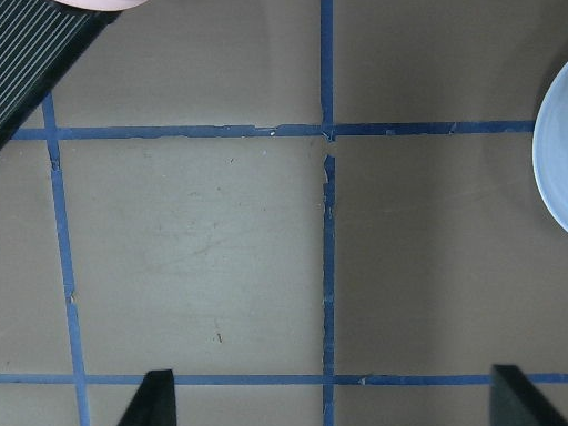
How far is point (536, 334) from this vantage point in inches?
18.90

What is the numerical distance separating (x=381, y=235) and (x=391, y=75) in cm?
13.9

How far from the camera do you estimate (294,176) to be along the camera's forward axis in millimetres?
450

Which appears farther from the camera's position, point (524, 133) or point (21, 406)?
point (21, 406)

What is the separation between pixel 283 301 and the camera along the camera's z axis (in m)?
0.480

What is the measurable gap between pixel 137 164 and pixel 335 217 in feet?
0.594

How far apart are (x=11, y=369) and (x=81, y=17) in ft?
1.123

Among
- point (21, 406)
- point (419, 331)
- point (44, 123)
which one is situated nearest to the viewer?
point (44, 123)

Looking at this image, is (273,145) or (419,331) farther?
(419,331)

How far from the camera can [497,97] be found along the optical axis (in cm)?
42.6

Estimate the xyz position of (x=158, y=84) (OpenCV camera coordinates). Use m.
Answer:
(-0.106, -0.108, 0.432)

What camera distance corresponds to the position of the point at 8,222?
1.538 feet

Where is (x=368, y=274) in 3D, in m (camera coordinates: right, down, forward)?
(0.077, 0.056, 0.471)

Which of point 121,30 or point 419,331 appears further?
point 419,331

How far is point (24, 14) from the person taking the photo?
0.404 metres

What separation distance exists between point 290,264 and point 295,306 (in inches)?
1.65

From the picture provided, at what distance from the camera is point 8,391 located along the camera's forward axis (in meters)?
0.515

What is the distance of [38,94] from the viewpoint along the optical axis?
0.426m

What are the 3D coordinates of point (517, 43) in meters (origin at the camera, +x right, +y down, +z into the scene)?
(0.191, -0.138, 0.414)

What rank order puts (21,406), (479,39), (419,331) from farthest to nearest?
(21,406), (419,331), (479,39)

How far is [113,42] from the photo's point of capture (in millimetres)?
424

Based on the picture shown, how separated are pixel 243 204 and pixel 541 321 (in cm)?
29.5

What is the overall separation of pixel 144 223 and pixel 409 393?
0.979ft
